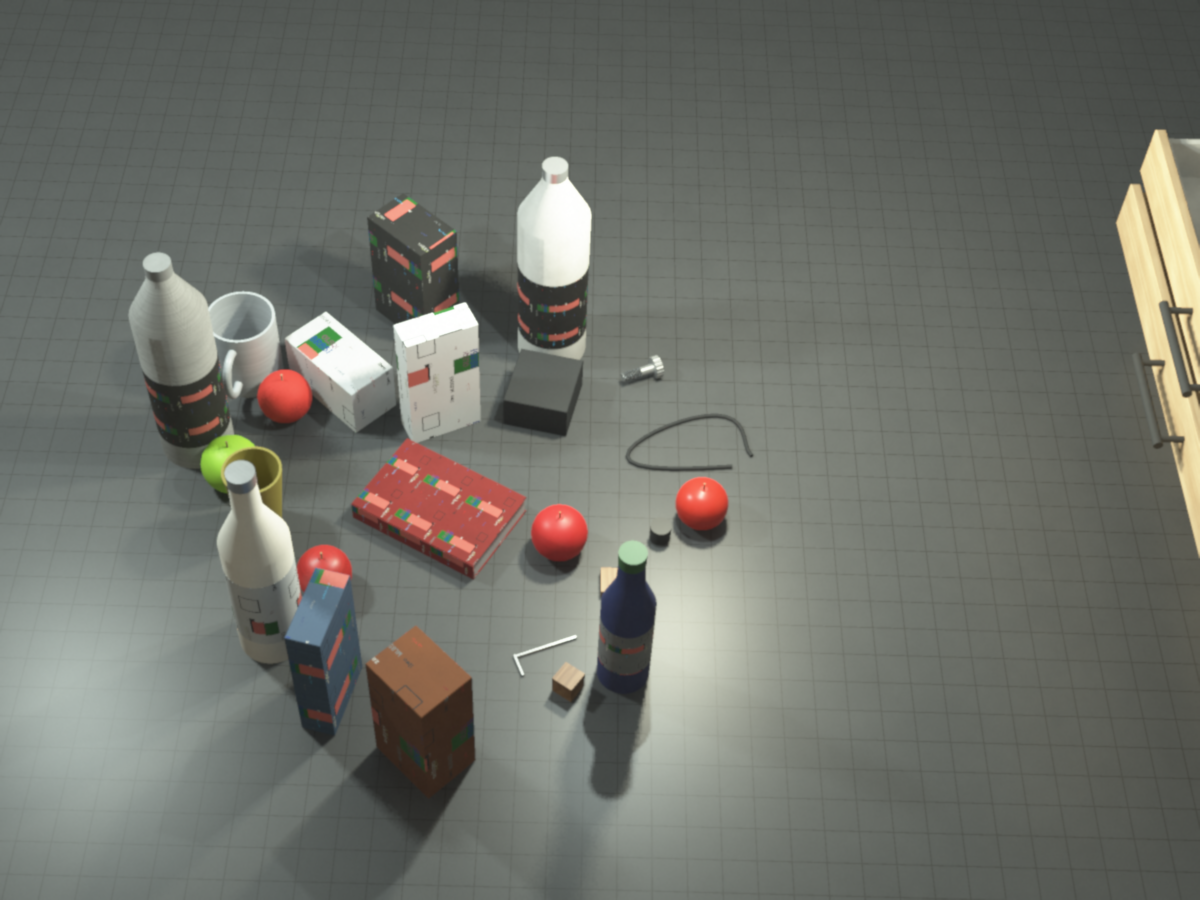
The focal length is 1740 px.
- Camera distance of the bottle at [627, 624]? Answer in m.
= 1.83
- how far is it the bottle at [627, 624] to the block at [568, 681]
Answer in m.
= 0.13
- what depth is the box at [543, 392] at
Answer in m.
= 2.15
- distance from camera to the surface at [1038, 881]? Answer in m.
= 1.82
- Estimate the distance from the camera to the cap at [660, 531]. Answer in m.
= 2.05
